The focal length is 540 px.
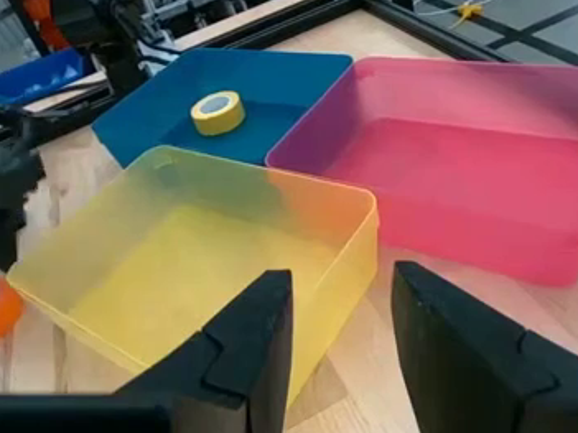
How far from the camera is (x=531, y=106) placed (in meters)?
0.469

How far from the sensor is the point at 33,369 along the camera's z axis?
1.435ft

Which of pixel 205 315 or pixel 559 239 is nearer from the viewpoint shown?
pixel 559 239

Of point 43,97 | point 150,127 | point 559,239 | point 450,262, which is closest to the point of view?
point 559,239

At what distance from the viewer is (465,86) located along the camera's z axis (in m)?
0.494

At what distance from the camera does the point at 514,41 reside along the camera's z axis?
233.6 cm

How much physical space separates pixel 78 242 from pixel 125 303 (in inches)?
2.68

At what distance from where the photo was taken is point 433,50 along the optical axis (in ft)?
2.121

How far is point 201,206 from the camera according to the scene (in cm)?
53.2

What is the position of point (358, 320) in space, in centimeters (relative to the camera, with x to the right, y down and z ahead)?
(5.0, 7.5, 39.0)

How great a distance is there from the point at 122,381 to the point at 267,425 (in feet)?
1.200

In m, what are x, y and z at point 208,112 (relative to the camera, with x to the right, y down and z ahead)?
(-0.095, -0.123, 0.626)

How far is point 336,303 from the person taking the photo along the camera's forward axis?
0.366 m

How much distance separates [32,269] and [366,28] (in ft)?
1.781

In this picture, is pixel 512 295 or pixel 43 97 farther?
pixel 43 97

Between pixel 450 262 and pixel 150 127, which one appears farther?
pixel 150 127

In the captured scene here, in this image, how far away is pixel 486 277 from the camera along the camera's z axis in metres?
0.386

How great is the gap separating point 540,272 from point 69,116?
0.632 meters

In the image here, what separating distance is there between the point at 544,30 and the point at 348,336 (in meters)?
2.432

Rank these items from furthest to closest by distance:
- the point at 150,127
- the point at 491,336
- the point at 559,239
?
the point at 150,127 → the point at 559,239 → the point at 491,336

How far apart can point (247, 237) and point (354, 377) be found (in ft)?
0.574

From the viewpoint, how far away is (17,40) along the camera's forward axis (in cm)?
256.1

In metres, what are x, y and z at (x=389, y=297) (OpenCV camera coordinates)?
(0.074, 0.059, 0.397)
